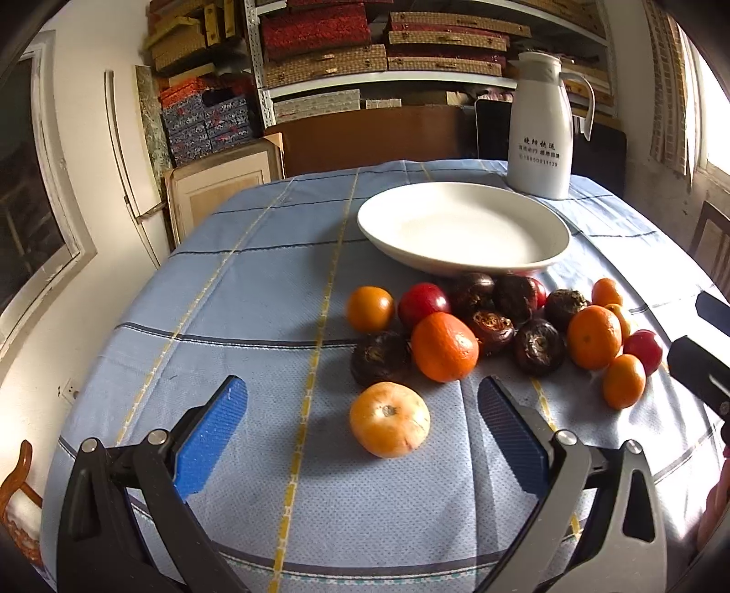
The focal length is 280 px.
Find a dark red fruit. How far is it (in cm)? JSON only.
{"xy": [424, 299], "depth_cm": 19.5}
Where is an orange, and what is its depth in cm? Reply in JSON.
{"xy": [445, 346], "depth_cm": 15.6}
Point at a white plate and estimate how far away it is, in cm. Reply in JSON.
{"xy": [445, 229], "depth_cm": 33.2}
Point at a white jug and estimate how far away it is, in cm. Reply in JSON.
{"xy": [541, 124], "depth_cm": 35.5}
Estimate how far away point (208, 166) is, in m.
1.068
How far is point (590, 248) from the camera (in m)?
0.284
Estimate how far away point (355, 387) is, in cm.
18.4
